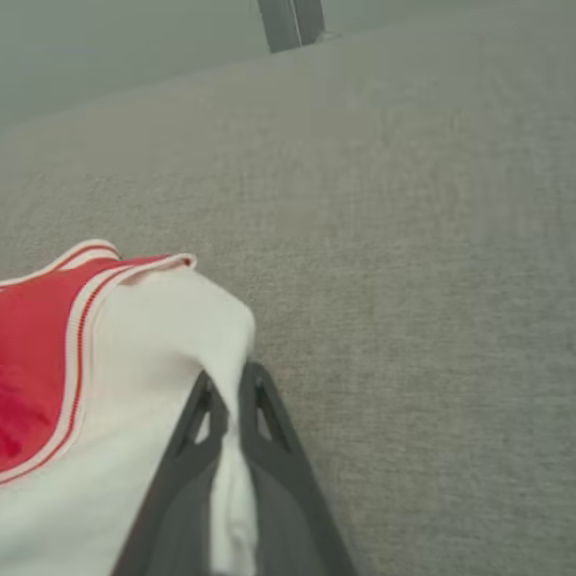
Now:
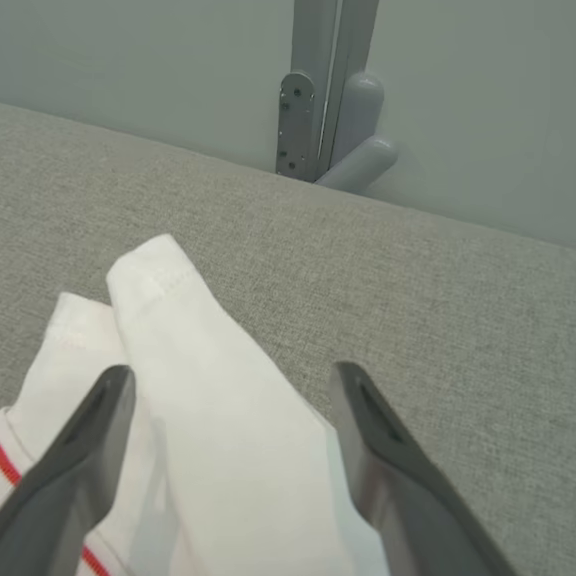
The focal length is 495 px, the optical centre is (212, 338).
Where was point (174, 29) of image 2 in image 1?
[186, 53]
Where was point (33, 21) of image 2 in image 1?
[85, 97]
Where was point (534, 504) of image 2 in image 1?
[506, 50]
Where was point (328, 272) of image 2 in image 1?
[339, 40]
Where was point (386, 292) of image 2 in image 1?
[379, 31]
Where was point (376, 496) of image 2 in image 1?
on the gripper
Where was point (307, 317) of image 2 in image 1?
[333, 55]
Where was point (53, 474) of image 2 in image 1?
on the gripper
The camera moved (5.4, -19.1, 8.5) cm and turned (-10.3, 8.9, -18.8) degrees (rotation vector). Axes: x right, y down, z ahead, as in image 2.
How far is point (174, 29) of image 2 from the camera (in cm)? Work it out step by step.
Same point in image 1: (186, 53)
Lens distortion: small
Without the rotation = (186, 53) rotated by (10.3, -8.9, 18.8) degrees = (224, -87)
Shift in y = -87 - 29 = -116 px
Pixels from centre = -87 - 338 = -425 px
Depth = (focal length * move down - pixels from centre * move ahead) / shift = (495 * (-19.1) - (-425) * 8.5) / (-116) = (-9454.5 - (-3612.5)) / (-116) = -5842 / (-116) = 50.4 cm
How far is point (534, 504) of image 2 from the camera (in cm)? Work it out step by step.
Same point in image 1: (506, 50)
Lens distortion: too large to triangulate
Depth: about 15.5 cm
